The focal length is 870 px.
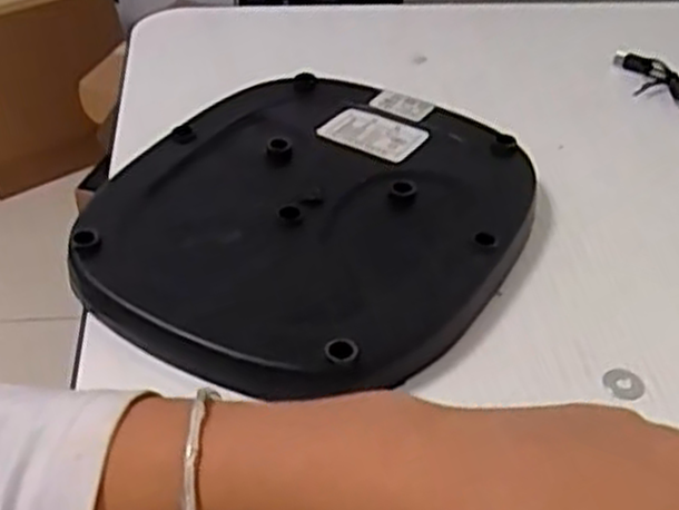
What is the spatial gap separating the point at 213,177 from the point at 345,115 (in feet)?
0.285

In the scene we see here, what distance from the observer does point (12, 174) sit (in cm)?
159.4

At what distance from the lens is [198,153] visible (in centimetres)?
44.6

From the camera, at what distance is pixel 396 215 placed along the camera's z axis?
0.409m

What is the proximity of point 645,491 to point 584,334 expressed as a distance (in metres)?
0.168

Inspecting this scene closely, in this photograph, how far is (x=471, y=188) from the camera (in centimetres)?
42.6

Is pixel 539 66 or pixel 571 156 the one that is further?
pixel 539 66

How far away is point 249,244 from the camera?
1.266 feet

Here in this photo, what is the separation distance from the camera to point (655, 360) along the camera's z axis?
1.205 ft

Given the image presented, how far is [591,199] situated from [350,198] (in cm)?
12.9

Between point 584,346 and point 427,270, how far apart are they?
73 millimetres

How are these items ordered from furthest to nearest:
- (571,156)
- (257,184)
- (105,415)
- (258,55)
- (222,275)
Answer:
(258,55)
(571,156)
(257,184)
(222,275)
(105,415)

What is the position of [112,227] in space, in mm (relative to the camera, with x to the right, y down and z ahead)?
(-101, -12, 386)

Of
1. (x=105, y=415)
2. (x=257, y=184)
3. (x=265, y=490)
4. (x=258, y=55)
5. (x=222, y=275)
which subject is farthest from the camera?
(x=258, y=55)

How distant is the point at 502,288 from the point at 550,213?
0.067 metres

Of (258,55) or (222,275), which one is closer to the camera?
(222,275)

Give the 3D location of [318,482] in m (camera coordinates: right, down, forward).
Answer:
(-0.005, 0.057, 0.213)

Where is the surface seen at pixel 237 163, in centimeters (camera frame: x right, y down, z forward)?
(-5.1, -4.6, 43.9)

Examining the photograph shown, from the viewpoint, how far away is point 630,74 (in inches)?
22.26

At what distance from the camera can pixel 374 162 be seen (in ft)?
1.440

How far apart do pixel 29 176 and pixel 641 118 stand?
1302 millimetres

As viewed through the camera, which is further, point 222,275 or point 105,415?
point 222,275

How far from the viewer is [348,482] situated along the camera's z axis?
0.686 feet
